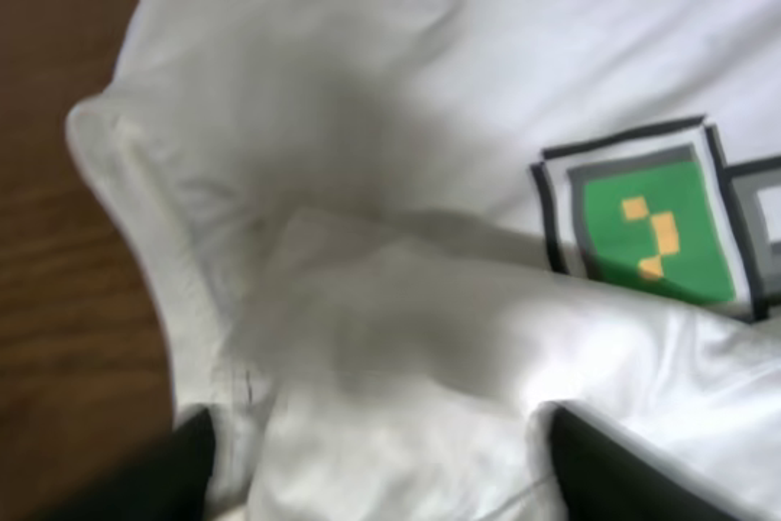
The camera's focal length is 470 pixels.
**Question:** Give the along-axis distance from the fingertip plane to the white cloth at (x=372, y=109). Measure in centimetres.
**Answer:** 13.6

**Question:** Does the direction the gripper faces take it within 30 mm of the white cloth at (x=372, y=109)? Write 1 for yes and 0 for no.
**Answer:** 0

